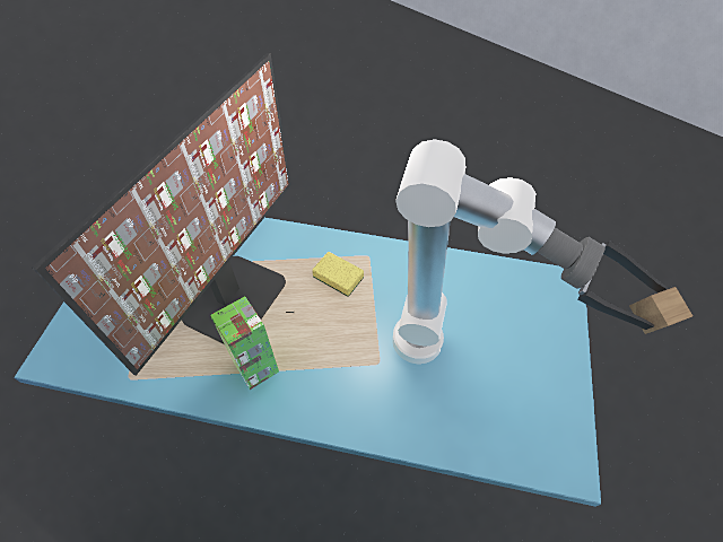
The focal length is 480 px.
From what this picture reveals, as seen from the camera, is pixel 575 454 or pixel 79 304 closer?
pixel 79 304

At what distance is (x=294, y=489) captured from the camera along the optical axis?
1624mm

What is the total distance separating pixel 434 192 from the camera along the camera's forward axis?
651 mm

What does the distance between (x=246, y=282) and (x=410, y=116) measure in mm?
1923

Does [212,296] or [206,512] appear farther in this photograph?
[206,512]

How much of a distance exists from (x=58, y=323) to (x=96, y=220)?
1.917ft

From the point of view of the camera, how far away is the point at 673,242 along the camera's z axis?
2257mm

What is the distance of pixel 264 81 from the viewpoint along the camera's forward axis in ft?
3.03

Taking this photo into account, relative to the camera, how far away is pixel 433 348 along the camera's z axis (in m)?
1.05

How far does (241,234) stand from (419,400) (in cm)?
52.7

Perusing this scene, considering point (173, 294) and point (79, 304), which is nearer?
point (79, 304)

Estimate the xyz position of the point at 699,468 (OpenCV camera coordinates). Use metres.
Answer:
(1.178, 0.686, 1.677)

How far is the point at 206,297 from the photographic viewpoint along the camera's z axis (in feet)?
3.78

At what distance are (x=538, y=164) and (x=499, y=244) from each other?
196.2cm

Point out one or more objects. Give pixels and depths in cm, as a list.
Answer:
- block (662,309): 75.8 cm
- box (246,341): 88.4 cm
- monitor (181,228): 85.8 cm
- sponge (338,273): 116.8 cm

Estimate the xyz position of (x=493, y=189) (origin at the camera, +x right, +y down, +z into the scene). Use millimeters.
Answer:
(204, -127, 747)

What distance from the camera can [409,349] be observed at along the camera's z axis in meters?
1.05

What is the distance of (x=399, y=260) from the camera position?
1233 mm
